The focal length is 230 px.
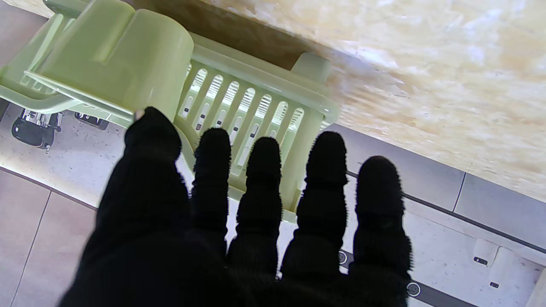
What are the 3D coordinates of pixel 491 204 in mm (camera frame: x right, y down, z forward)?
(499, 100, 494)

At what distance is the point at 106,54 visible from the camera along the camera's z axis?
207 mm

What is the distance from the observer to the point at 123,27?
216 millimetres

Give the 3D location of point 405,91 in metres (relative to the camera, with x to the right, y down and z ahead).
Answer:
(0.171, -0.079, 0.271)

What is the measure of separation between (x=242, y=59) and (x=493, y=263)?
683 mm

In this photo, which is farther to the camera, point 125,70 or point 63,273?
point 63,273

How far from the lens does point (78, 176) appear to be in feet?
1.983

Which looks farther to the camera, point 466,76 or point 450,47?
point 466,76

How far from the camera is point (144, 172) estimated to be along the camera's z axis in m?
0.068

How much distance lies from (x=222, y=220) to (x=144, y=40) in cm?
19.0

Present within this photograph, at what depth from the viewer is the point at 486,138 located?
0.298 m

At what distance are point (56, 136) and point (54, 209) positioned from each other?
0.195 meters

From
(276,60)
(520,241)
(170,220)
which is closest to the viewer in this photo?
(170,220)

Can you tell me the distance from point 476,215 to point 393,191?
58.0cm

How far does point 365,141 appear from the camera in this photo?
51.9 cm

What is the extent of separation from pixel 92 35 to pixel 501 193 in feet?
2.477

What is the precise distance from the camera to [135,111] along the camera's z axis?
19.8 centimetres

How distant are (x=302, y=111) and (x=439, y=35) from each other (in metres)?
0.134

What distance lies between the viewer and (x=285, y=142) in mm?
266

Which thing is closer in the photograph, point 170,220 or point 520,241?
point 170,220

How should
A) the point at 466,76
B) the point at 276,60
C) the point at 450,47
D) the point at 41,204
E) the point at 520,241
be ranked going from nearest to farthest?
the point at 450,47 < the point at 466,76 < the point at 276,60 < the point at 520,241 < the point at 41,204

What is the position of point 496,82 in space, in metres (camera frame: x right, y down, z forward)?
(0.205, -0.066, 0.198)

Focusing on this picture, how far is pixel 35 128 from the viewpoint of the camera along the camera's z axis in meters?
0.605
